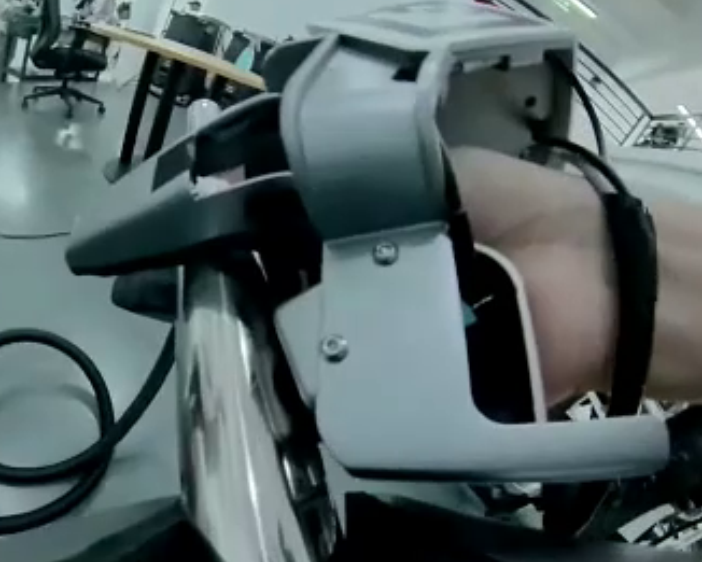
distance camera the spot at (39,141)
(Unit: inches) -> The spot at (39,141) appears at a camera distance of 55.2in.
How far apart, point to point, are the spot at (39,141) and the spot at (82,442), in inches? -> The actual distance between the spot at (39,141) and the spot at (82,442) is close to 77.9in.
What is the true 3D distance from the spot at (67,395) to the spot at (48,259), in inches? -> The distance from the spot at (67,395) to the spot at (48,259) is 23.3in.
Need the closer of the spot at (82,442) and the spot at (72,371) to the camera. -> Of the spot at (82,442) and the spot at (72,371), the camera is closer to the spot at (82,442).
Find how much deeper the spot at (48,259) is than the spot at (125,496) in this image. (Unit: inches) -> Seen from the camera, the spot at (48,259) lies further off than the spot at (125,496) by about 13.6in.
